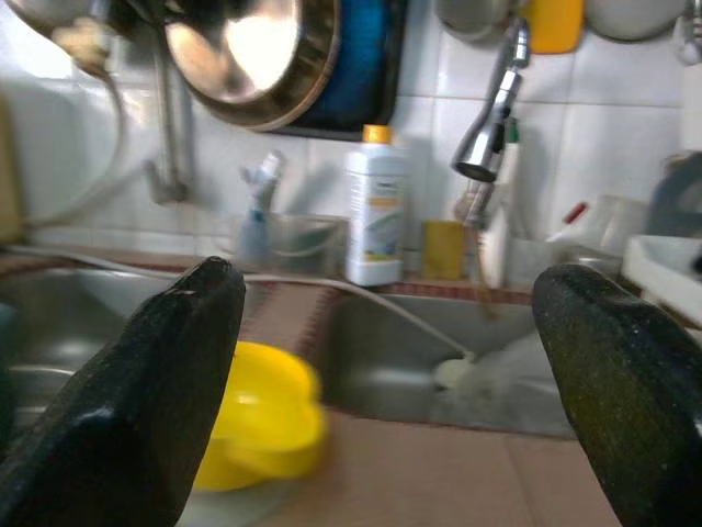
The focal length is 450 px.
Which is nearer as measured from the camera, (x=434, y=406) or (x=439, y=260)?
(x=434, y=406)

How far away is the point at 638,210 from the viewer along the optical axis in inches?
24.53

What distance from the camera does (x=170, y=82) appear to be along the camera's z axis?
685 mm

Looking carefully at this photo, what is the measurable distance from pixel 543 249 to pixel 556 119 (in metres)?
0.20

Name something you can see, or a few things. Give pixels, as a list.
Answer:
- bowl (258, 429)

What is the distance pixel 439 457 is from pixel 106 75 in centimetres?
55.0

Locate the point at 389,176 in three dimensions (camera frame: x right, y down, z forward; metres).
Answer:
(0.055, -0.113, 0.611)

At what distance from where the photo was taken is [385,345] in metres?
0.67

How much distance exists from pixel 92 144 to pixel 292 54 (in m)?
0.40

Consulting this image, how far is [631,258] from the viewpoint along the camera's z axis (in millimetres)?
598

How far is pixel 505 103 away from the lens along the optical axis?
455 millimetres

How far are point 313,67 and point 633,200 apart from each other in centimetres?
49.3

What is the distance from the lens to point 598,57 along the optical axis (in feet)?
2.04

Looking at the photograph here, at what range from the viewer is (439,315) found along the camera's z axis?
0.66 meters

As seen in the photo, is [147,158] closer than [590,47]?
No

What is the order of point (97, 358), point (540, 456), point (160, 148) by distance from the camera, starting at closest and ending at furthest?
point (97, 358) < point (540, 456) < point (160, 148)

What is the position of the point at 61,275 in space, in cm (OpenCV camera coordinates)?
(-45.6, 2.7, 69.4)

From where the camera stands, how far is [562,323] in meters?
0.09
